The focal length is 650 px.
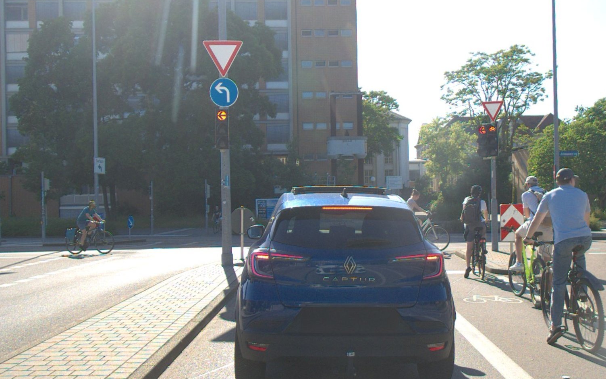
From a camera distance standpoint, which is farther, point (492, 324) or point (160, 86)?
point (160, 86)

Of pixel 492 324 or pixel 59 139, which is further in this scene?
pixel 59 139

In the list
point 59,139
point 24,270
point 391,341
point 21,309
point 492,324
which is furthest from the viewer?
point 59,139

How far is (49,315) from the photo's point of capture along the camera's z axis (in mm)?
8852

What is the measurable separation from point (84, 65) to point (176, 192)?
1178cm

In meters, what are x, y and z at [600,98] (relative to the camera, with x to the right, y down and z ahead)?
(21.35, -6.25, 45.56)

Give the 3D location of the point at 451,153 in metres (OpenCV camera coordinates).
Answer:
(17.41, -4.01, 75.36)

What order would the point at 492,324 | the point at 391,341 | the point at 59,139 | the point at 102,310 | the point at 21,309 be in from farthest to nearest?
1. the point at 59,139
2. the point at 21,309
3. the point at 102,310
4. the point at 492,324
5. the point at 391,341

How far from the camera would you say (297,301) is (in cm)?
482

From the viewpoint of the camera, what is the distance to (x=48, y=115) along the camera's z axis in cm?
5119

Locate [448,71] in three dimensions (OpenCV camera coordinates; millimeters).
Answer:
(15380, -11809, 68023)

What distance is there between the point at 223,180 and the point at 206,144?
3020 mm

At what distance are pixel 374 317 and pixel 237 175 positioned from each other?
49.2 meters

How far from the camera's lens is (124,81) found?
4990 centimetres

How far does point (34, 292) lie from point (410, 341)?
861cm

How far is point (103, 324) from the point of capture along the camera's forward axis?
24.7 feet

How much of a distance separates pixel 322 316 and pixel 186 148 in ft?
176

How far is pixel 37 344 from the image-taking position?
640cm

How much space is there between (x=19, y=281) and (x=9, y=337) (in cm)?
643

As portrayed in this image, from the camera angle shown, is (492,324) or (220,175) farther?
(220,175)

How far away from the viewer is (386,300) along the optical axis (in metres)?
4.82

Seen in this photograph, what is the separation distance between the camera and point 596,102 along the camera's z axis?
44765 mm

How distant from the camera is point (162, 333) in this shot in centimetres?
689
